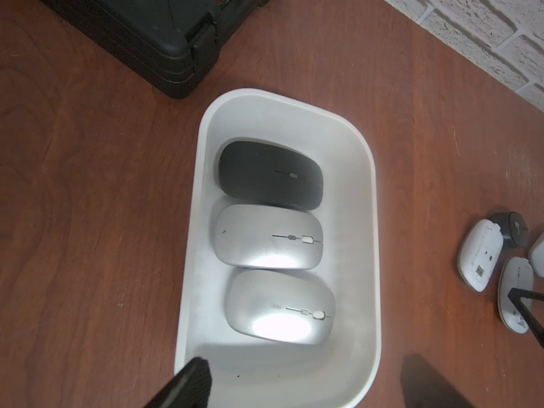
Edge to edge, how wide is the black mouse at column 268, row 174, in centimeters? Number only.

5.6

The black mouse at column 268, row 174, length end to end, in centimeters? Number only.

10.7

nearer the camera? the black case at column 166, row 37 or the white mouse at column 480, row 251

black case

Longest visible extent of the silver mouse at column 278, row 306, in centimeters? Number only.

10.6

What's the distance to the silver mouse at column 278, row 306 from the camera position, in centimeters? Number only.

22.3

